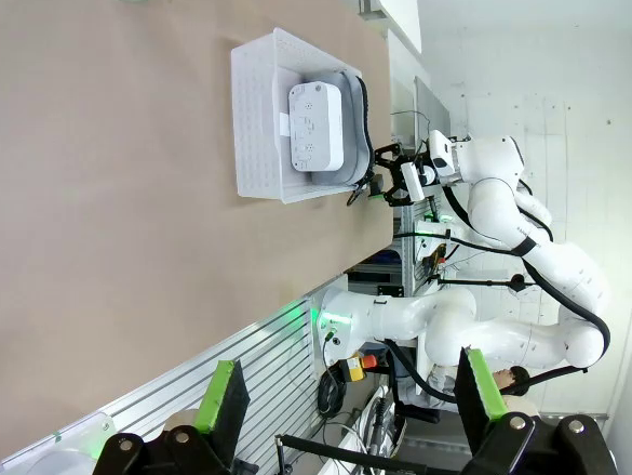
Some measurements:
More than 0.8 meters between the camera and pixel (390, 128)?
yes
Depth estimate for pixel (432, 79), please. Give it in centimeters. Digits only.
337
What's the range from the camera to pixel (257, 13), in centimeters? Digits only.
51
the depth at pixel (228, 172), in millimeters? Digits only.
479
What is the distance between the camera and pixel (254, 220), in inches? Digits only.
21
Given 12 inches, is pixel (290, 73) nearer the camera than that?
no
